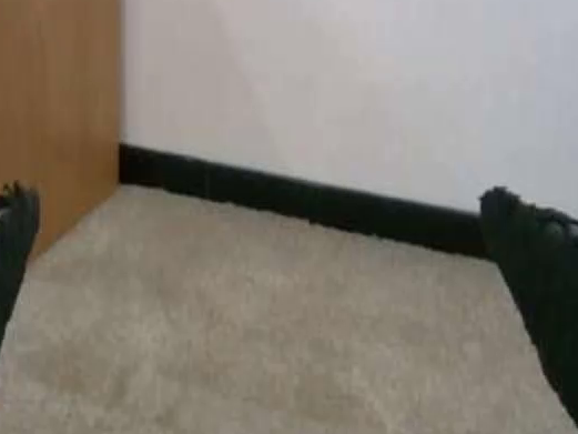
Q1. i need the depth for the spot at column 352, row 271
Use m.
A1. 0.700 m

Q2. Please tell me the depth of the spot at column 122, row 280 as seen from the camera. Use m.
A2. 0.616 m

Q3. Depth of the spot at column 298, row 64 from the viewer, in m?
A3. 0.757 m

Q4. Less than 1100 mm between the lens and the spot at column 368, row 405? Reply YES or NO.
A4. YES

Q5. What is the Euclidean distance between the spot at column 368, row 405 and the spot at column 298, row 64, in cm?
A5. 38.7 cm

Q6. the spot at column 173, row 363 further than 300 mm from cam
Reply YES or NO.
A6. YES

